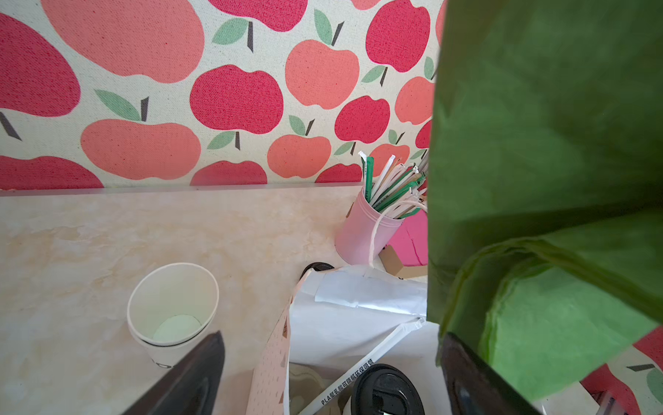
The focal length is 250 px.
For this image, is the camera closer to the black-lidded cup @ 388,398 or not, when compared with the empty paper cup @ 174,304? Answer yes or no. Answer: yes
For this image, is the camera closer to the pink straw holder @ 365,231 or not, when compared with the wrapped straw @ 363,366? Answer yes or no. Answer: no
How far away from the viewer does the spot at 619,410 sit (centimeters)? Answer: 59.5 centimeters
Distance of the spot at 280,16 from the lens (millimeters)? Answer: 417 millimeters
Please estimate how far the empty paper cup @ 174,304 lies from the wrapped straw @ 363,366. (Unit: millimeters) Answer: 266 millimeters
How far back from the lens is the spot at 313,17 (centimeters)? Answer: 44.0 centimeters
